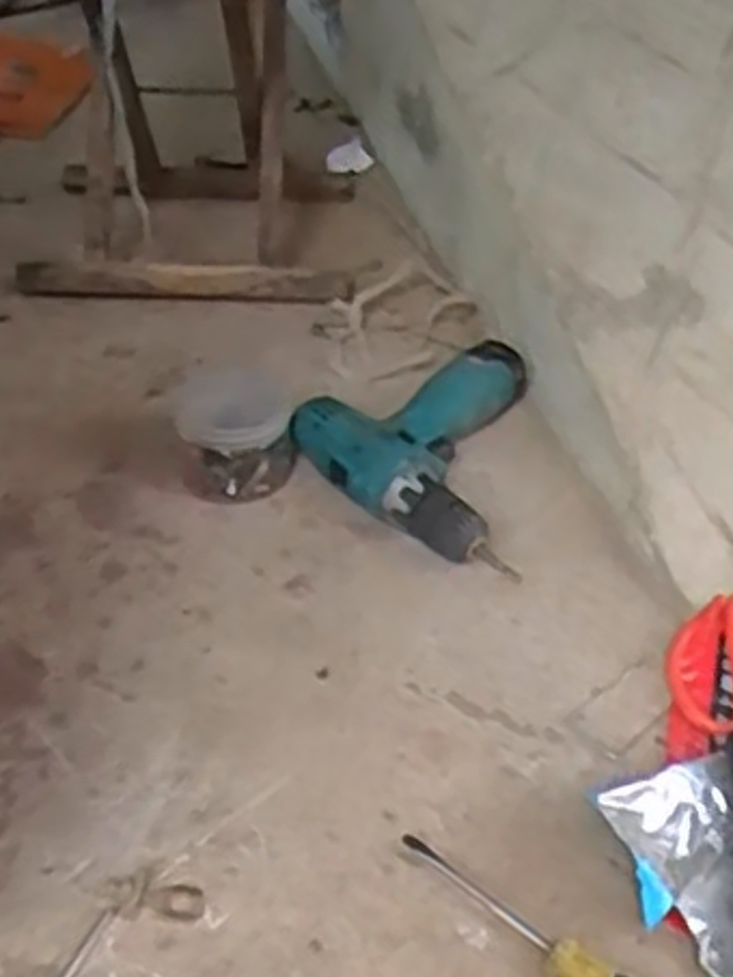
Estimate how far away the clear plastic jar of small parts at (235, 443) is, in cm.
89.3
